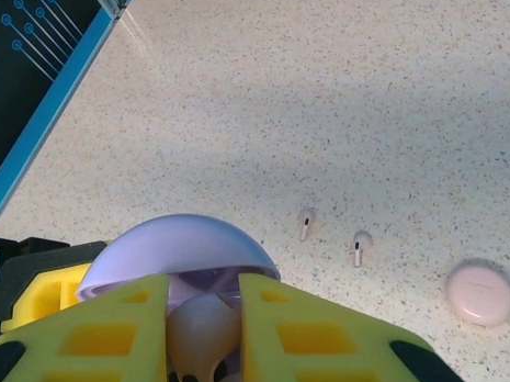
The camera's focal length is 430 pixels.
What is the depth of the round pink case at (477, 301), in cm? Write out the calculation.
Actual span ≈ 4.7 cm
Opposite edges: (468, 320), (493, 270)
Span in the image = sqrt((493 - 468)^2 + (320 - 270)^2) = 56 px
Depth = focal length * actual span / span in the image = 430 * 4.7 / 56 = 36.1 cm
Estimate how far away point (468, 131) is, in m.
0.447
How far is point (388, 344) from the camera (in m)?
0.062
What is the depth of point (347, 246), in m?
0.431
